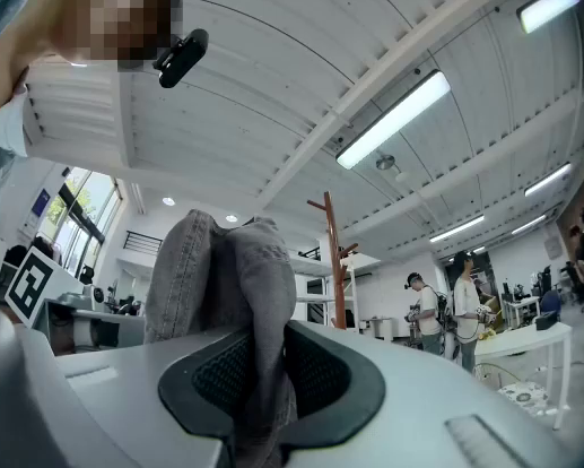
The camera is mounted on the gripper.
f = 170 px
Where along the depth axis is the spot at 386,302, counting from the camera in m?
Answer: approximately 5.24 meters
How far would I have to move to get from the coat rack @ 337,259 to the spot at 303,312 in a straight line in m?
Answer: approximately 4.62 meters
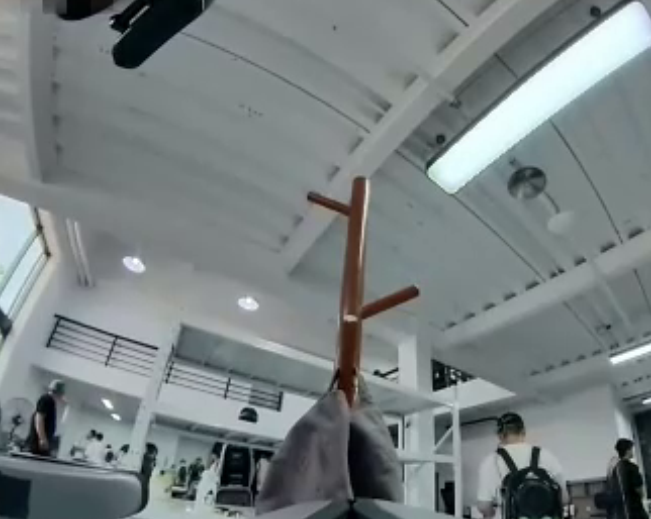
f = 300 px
Where along the depth axis is the spot at 377,128, counting from the camera in m?
Answer: approximately 1.71 meters
How far would I have to move to get from the spot at 247,178 to the rack @ 354,287 in a straight line in m?
Answer: approximately 1.89 meters
